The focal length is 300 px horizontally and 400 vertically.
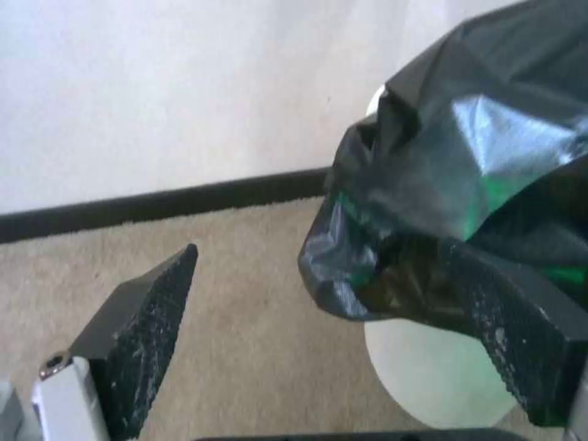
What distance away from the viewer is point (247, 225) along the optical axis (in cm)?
60.9

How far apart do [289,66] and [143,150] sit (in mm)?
297

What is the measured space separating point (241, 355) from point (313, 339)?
4.33 inches

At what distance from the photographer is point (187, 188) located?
61.6 cm

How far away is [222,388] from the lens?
420 mm

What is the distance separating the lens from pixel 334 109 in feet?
1.829

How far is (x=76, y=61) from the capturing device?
456mm

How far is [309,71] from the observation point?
1.693 feet

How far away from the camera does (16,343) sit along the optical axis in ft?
1.528

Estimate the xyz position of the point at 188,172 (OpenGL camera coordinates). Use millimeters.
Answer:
(-208, 77, -597)

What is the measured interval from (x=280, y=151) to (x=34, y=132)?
0.431 meters

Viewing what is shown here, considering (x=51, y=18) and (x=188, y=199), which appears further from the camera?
(x=188, y=199)

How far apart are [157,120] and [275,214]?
0.258 meters

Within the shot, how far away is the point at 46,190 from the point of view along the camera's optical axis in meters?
0.587

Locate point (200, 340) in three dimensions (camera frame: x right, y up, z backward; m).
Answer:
(-0.144, -0.136, -0.465)

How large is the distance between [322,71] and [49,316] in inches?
21.77

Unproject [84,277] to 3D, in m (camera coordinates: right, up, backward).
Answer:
(-0.381, -0.073, -0.542)

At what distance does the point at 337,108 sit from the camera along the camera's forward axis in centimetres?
55.7

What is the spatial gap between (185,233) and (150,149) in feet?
0.444

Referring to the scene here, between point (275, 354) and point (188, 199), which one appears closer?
point (275, 354)
